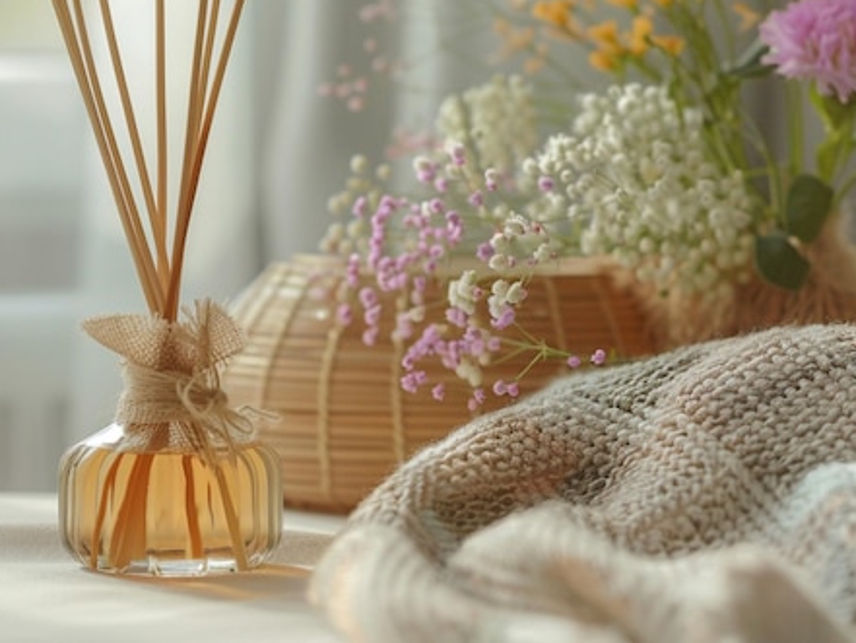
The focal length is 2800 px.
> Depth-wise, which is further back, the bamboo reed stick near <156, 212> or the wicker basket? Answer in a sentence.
It would be the wicker basket.
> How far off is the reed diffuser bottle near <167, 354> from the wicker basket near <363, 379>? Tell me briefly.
roughly 18.8 centimetres
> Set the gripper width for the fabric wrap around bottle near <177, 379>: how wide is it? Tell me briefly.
Probably around 5.4 centimetres.
